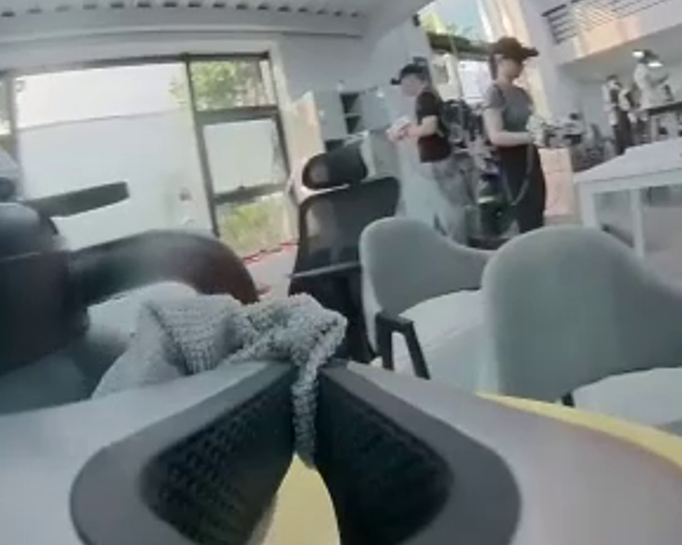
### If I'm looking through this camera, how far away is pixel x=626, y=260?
52.6 cm

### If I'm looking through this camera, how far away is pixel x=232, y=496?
9.1 cm

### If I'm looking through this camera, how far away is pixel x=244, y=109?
328.7 cm

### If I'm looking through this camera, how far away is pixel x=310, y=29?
315.8 cm

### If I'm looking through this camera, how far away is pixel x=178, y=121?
295.2 cm

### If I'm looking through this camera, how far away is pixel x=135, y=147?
280.0 cm

